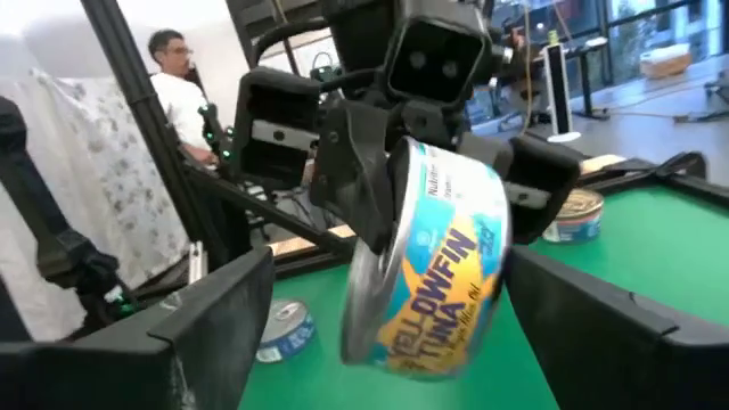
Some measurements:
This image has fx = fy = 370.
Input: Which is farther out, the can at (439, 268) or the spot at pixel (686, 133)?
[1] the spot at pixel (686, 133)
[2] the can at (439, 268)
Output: [1]
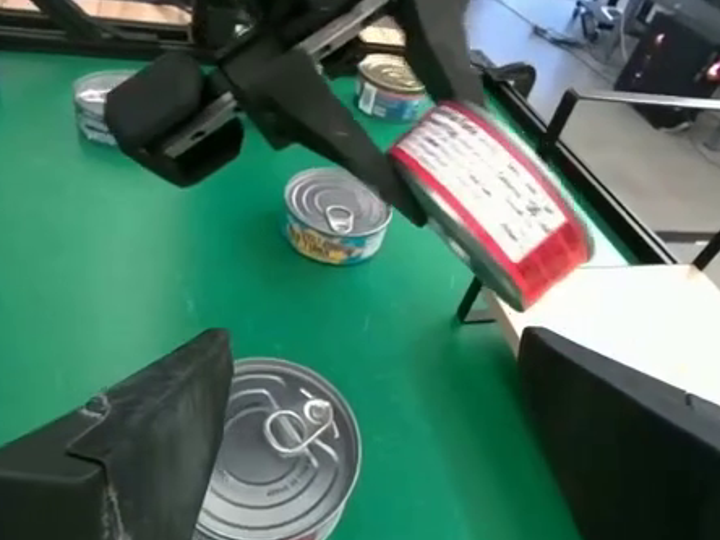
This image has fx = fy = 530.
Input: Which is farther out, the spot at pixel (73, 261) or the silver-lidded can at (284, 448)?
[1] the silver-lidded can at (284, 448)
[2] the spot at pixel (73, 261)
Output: [2]
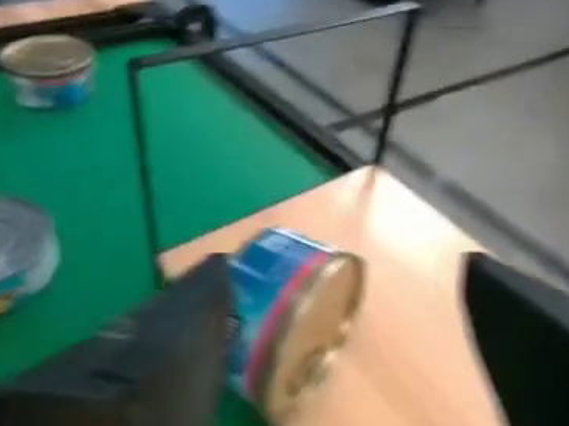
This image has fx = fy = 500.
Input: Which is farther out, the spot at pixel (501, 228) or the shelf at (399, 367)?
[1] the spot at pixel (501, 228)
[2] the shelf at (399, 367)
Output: [1]
